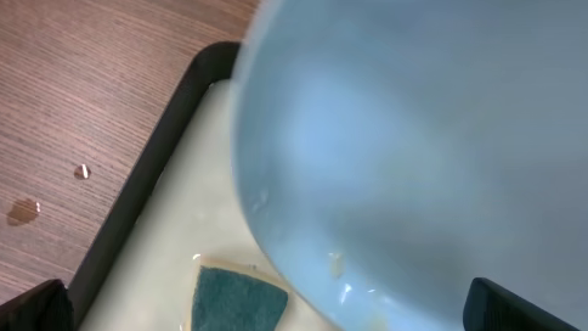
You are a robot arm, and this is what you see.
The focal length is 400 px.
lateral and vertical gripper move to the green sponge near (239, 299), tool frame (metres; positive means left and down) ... (0.02, 0.11)
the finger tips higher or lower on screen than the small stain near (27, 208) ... lower
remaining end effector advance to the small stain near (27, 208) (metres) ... 0.14
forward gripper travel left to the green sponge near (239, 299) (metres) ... 0.11
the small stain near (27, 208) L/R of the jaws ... left
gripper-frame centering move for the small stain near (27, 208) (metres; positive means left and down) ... (0.15, 0.06)
